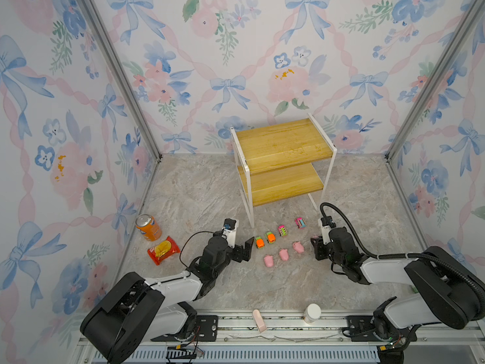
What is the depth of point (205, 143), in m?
1.21
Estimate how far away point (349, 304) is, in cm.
80.4
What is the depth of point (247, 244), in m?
0.80
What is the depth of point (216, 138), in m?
1.19
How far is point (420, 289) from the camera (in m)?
0.48
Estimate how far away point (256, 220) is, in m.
1.00
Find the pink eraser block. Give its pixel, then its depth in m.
(256, 311), 0.757 m
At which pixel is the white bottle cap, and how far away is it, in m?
(313, 312), 0.716 m
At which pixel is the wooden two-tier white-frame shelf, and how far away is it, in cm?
(274, 163), 74.8 cm
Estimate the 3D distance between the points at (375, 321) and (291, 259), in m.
0.32
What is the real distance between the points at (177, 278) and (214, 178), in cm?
61.2
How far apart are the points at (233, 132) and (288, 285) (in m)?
0.55
